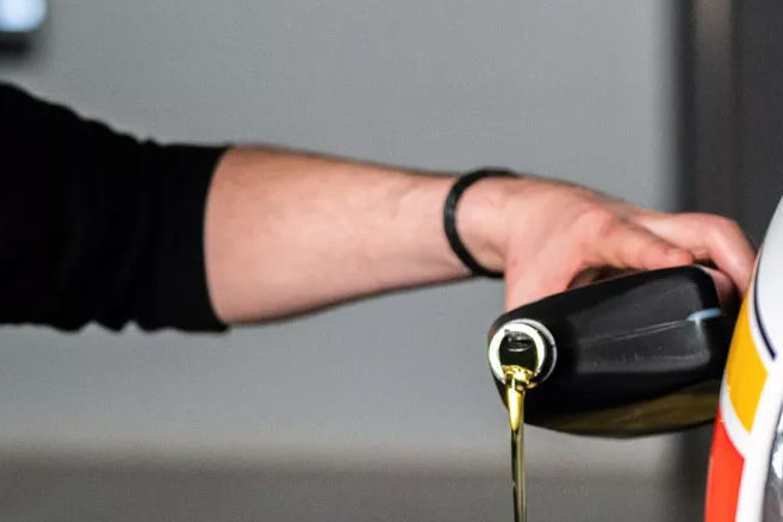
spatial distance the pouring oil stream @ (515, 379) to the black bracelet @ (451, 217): 60cm.
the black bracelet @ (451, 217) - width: 6cm.
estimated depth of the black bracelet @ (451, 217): 186cm.
